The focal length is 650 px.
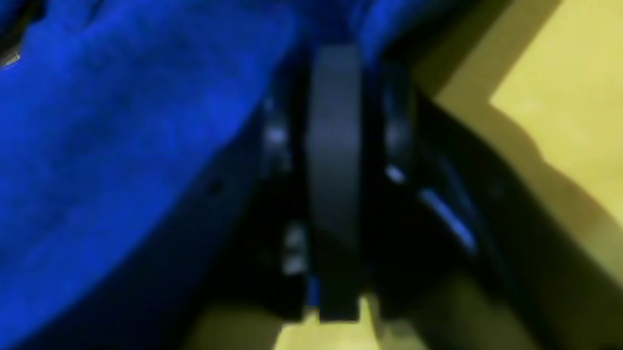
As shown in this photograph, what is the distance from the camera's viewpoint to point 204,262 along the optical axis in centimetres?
7.4

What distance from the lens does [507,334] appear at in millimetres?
66

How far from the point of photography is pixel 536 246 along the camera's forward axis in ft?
0.233

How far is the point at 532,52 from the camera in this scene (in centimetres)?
10.4

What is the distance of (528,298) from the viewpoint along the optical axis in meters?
0.064

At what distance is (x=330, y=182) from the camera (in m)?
0.093

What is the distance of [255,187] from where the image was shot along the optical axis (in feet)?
0.281

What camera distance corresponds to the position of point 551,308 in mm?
63
